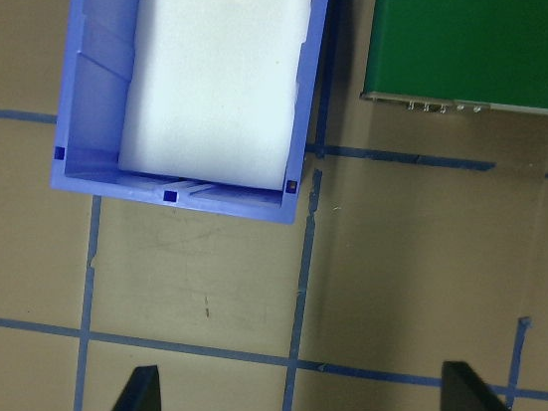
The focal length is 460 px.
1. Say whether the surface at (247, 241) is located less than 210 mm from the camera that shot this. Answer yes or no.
no
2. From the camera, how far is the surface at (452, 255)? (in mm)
It's roughly 487 mm from the lens.
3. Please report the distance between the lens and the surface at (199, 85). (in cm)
That's 46.0 cm.
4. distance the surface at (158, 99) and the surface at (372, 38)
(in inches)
Somewhere around 8.4 in.
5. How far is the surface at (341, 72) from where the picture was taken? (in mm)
It's 479 mm away.
